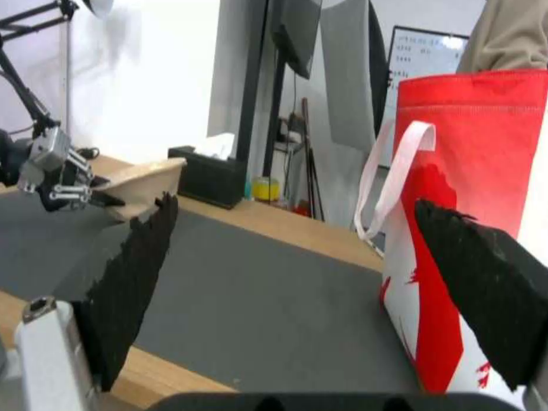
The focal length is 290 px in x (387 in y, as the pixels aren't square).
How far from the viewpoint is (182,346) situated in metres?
0.34

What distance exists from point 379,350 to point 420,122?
24.5cm

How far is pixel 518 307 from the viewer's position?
0.07 m

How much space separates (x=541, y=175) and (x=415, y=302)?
0.15 metres

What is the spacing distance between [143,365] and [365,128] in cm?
168.4

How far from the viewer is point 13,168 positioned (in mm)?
440

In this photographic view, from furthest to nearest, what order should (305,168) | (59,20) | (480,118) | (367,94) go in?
(305,168), (367,94), (59,20), (480,118)

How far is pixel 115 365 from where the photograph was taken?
3.11 inches

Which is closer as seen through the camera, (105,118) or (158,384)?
(158,384)

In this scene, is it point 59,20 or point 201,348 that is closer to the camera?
point 201,348

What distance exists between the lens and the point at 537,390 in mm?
72

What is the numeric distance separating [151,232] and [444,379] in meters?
0.33

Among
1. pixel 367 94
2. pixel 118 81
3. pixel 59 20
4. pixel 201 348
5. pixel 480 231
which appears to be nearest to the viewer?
pixel 480 231

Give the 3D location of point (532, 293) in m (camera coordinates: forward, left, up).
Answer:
(0.071, -0.065, -0.017)

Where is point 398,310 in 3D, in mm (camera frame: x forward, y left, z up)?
(383, -168, -106)

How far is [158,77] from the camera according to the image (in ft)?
3.01

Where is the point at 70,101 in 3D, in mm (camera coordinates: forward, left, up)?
(988, 714, 273)

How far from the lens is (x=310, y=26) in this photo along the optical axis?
1.34 metres

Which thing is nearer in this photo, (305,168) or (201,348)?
(201,348)

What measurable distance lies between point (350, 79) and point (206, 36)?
1.11 metres

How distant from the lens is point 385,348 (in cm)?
41.5

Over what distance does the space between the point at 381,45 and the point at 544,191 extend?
1.67m

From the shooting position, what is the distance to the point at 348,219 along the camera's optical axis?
3.18 meters
